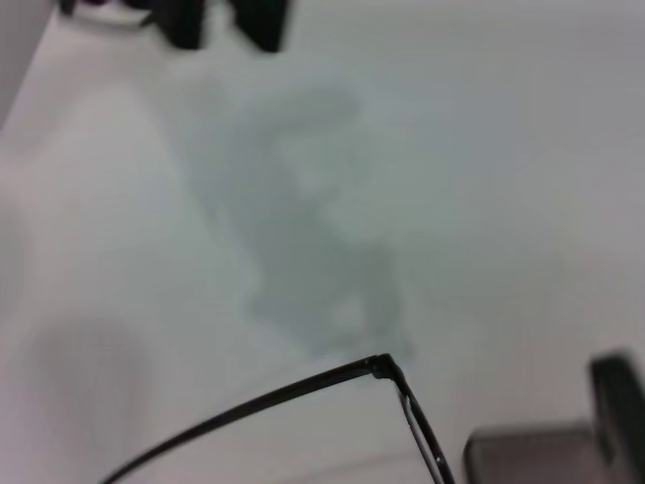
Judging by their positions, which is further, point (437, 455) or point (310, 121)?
point (310, 121)

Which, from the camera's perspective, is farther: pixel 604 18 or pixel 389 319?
pixel 604 18

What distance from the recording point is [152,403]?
31.0 centimetres

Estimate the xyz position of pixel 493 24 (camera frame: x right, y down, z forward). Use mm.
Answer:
(128, -171, 480)

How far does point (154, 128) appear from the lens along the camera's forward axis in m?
0.414

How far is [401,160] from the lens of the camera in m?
0.410

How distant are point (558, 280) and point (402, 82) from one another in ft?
0.603

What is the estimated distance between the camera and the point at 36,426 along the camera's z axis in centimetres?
30.1

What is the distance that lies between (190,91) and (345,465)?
0.276 m

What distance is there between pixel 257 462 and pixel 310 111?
0.789 ft

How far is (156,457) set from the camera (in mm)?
296

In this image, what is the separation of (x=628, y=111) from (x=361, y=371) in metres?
0.281

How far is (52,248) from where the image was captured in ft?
1.177

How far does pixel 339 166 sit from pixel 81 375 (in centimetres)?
19.9

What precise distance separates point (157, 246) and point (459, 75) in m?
0.253

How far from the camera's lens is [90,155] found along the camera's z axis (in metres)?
0.399

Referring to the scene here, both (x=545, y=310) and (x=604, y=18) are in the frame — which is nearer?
(x=545, y=310)

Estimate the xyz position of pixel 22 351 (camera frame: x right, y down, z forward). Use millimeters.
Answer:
(-160, 57, 322)

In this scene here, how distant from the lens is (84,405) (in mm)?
308

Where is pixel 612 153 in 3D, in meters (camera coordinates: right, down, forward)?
(0.193, -0.061, 0.420)

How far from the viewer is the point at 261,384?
31.9cm
